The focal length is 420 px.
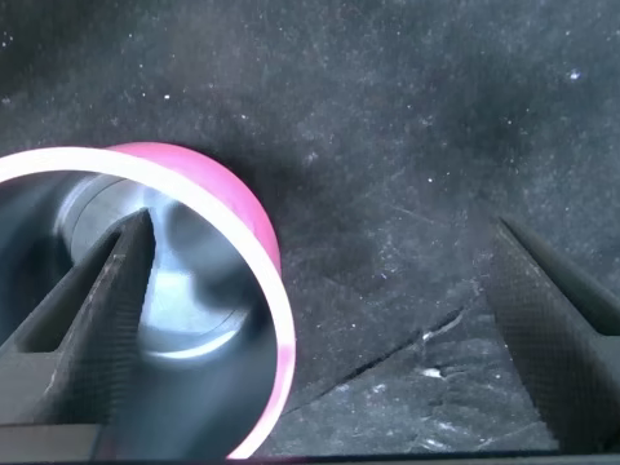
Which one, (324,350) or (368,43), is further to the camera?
(324,350)

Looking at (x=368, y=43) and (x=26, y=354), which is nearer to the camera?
(x=26, y=354)

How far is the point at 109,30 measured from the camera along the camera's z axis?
116 mm

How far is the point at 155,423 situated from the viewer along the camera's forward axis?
119 mm

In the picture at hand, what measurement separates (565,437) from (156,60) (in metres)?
0.135

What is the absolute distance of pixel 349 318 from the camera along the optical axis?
15.0 cm

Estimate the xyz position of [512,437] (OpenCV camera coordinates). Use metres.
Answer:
(0.079, 0.080, 0.170)

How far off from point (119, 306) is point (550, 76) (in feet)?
0.454

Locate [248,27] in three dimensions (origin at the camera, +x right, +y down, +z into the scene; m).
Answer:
(-0.018, -0.059, 0.119)

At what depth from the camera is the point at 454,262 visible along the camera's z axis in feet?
0.482

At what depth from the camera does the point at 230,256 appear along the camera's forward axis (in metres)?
0.139

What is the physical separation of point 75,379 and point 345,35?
0.111 metres

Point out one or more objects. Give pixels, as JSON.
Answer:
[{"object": "small pink pot", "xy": [237, 193]}]

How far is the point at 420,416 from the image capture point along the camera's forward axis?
0.164m

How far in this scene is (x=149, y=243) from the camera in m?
0.113

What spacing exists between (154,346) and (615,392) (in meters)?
0.131

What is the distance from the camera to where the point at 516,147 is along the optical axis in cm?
13.7
